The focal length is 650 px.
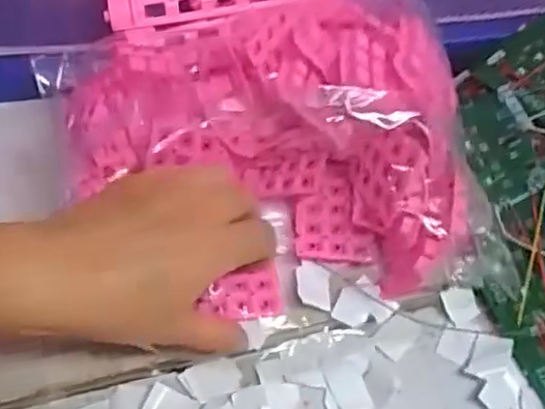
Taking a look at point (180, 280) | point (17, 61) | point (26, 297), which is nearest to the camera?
point (26, 297)

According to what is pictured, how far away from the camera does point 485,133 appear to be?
1.452ft

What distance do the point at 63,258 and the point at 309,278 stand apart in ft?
0.52

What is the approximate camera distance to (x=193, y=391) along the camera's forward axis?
37.8 centimetres

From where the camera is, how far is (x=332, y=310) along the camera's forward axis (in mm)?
398

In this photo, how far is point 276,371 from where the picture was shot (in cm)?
38.5

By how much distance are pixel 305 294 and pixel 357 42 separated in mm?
150

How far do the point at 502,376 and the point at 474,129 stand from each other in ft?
0.52

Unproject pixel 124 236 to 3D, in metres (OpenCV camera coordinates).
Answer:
(-0.072, 0.016, 0.314)

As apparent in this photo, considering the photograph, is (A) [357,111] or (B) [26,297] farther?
(A) [357,111]

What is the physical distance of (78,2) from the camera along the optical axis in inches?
20.44

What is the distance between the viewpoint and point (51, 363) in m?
0.37

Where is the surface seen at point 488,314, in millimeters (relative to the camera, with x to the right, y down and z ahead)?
(134, 69, 414)

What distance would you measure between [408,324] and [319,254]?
7.2 cm

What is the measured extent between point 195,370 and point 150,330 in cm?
7.0

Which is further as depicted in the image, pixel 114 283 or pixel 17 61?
pixel 17 61

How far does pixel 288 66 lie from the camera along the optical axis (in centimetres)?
40.5

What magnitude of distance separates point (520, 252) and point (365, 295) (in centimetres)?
9.7

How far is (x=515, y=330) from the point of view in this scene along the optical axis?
0.40m

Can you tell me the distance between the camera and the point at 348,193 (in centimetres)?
42.8

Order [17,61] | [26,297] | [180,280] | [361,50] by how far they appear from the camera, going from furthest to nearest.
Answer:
[17,61] > [361,50] > [180,280] > [26,297]

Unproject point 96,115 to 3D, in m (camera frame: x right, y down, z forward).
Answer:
(-0.103, -0.052, 0.381)

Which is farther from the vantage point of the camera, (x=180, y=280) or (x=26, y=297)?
(x=180, y=280)
